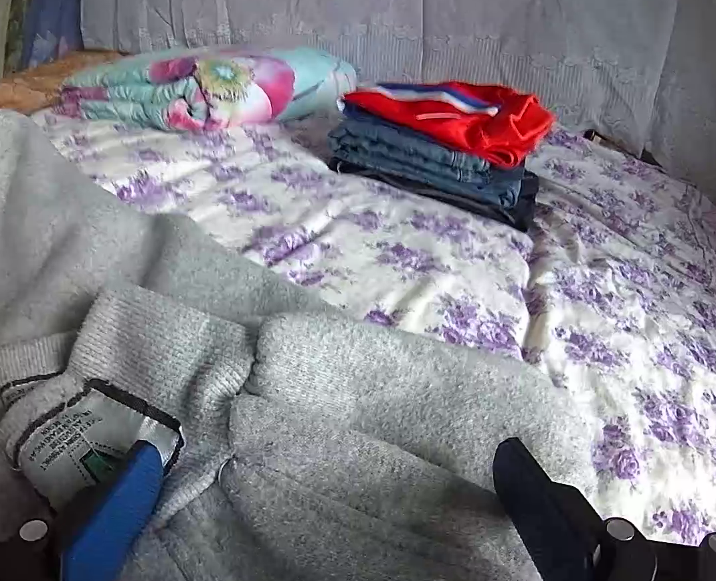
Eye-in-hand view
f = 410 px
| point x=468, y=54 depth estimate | 69.8 centimetres. |
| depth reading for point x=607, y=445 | 19.3 centimetres. |
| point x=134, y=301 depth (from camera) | 12.7 centimetres. |
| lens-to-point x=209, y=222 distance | 32.2 centimetres. |
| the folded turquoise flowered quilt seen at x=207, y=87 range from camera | 48.0 centimetres. |
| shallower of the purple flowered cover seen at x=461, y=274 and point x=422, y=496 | Point x=422, y=496. |
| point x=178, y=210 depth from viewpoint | 32.9 centimetres. |
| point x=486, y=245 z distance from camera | 38.6 centimetres. |
